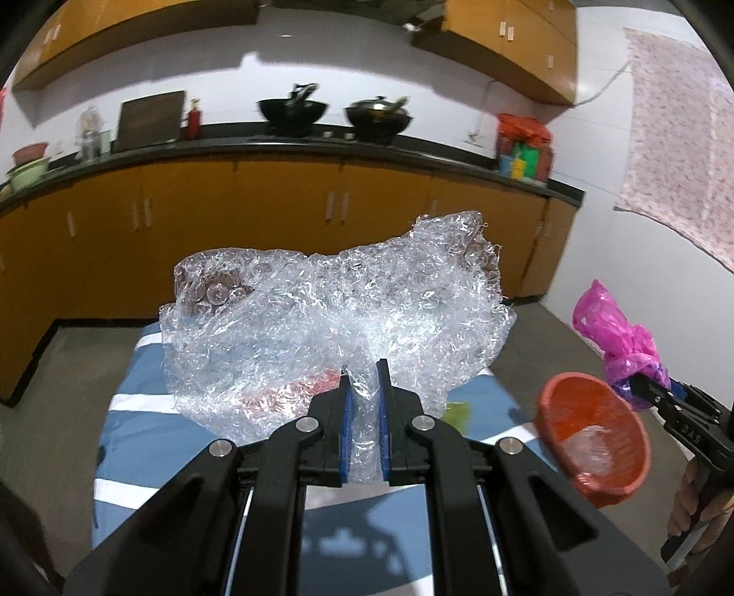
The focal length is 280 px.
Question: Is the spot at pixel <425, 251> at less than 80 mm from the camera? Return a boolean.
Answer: false

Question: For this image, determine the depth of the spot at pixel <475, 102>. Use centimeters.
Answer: 141.1 cm

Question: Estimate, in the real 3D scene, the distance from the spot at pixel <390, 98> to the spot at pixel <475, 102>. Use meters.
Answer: 0.605 m

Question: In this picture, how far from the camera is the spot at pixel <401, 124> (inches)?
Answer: 43.1 in

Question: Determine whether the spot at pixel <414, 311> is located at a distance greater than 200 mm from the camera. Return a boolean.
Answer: false

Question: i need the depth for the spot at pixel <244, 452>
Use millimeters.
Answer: 66 mm

